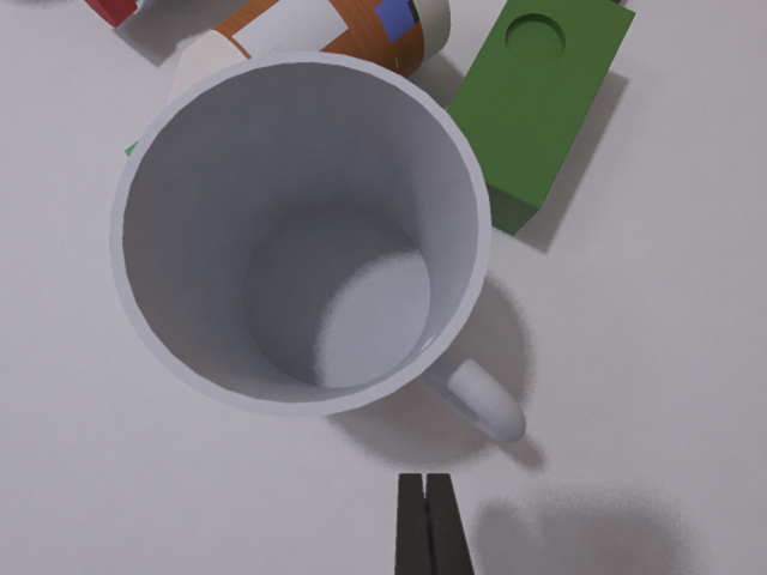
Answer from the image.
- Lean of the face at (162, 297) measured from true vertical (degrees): 0
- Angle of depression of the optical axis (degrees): 80
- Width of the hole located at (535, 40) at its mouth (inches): 1
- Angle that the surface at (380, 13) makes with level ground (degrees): 36
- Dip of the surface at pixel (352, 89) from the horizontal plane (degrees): 90
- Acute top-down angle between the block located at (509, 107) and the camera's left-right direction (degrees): 62
